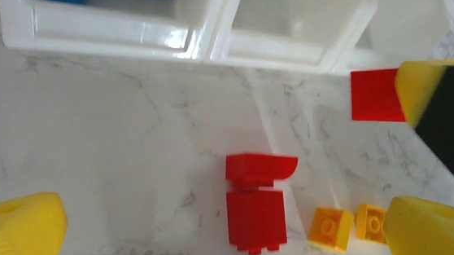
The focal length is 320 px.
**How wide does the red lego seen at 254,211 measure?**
approximately 4.2 centimetres

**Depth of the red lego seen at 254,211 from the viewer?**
approximately 22.2 centimetres

